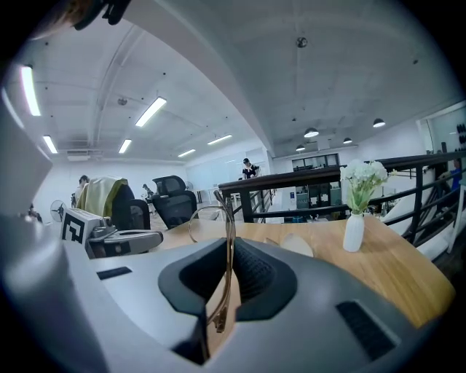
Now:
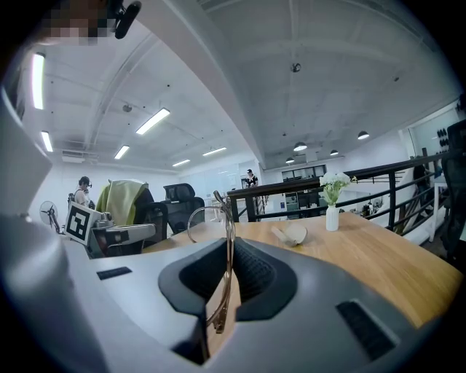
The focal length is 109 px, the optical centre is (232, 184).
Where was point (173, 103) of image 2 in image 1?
[171, 91]
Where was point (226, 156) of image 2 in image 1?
[232, 144]
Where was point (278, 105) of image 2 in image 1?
[286, 87]
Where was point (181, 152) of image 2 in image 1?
[186, 142]
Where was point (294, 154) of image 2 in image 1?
[305, 141]
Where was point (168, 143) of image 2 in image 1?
[172, 134]
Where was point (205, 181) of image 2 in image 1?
[212, 171]
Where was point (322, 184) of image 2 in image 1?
[343, 179]
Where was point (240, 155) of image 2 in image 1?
[247, 143]
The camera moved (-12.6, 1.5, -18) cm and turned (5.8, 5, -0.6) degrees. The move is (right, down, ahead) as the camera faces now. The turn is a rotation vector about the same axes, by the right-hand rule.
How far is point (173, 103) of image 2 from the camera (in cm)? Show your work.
Same point in image 1: (171, 91)
Lens distortion: too large to triangulate
Depth ~ 257.8 cm
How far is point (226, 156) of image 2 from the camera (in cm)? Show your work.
Same point in image 1: (232, 144)
Lens distortion: small
Without the rotation = (232, 144) rotated by (-5.8, -5, 0.6) degrees = (223, 156)
Shift in x = 223 - 226 = -3 px, too small to triangulate
Depth ~ 589.7 cm
